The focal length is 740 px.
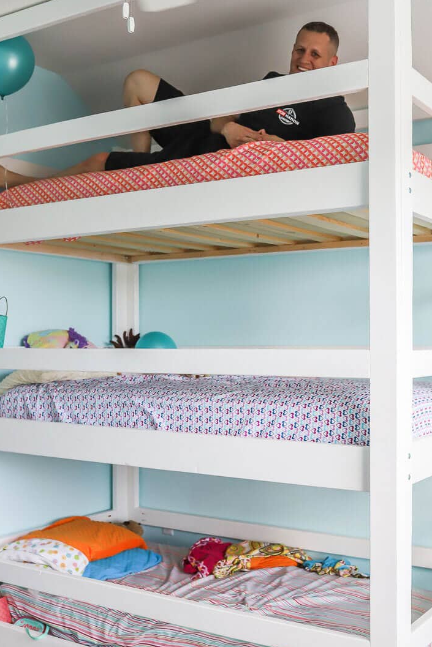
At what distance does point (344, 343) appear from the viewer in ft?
10.5

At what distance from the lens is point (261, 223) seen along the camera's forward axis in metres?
2.53

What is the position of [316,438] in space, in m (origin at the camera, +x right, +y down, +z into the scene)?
(0.28, 0.33, 2.08)

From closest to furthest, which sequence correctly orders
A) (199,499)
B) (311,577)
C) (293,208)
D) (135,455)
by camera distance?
(293,208), (135,455), (311,577), (199,499)

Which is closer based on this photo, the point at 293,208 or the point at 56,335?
the point at 293,208

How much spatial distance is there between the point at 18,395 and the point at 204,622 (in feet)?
3.83

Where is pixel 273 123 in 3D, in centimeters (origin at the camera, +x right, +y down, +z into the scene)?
(20, -68, 252)

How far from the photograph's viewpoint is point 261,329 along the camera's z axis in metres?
3.40

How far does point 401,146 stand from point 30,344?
6.34 feet

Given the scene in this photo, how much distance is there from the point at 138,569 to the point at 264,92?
199cm

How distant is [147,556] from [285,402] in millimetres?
1380

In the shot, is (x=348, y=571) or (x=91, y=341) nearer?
(x=348, y=571)

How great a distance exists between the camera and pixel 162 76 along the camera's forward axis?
325 cm

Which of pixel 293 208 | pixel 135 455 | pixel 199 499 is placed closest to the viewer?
pixel 293 208

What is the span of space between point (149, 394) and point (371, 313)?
2.93ft

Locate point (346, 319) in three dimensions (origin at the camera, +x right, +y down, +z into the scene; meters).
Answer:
(0.56, -0.02, 3.18)

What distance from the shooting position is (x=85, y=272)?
3618mm

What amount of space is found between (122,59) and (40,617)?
7.56 ft

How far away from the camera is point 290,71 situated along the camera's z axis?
9.02 feet

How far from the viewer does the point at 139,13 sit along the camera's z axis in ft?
9.01

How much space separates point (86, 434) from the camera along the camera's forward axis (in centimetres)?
253

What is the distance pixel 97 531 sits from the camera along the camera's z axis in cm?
320

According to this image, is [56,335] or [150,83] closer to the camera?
[150,83]
